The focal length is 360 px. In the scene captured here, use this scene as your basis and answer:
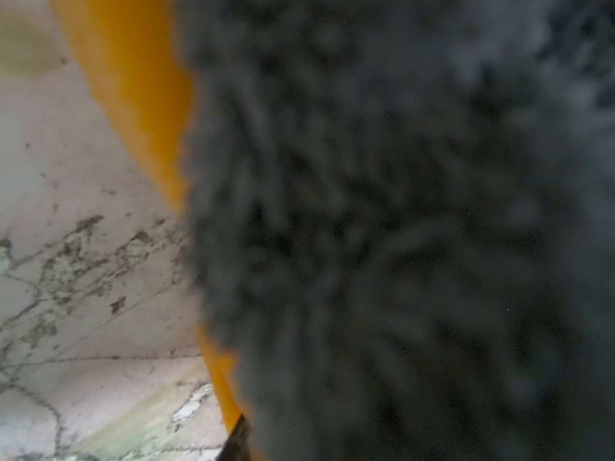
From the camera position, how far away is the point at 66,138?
9.2 centimetres

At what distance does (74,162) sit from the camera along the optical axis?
94 millimetres

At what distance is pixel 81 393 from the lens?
0.352ft

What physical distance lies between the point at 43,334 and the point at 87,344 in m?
0.011

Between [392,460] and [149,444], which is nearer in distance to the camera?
[392,460]

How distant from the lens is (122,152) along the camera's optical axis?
97mm

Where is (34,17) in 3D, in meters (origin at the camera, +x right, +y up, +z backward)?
(-0.064, 0.047, -0.084)

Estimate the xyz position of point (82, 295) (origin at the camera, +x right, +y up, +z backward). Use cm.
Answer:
(-6.2, -1.7, -10.2)

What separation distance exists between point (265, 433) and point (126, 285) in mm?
63

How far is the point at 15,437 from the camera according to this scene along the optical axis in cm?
10.4

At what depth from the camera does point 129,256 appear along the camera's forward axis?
10.4 centimetres

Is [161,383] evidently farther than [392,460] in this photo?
Yes

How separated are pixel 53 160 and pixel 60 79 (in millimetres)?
19

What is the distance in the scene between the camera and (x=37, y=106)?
0.289 ft

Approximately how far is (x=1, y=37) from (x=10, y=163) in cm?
2.7

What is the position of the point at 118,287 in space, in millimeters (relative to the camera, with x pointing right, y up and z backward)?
(-54, -15, -105)

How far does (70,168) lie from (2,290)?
0.033m

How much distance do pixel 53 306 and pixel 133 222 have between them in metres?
0.029

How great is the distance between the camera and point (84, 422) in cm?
11.0

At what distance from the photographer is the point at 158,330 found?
0.112 meters
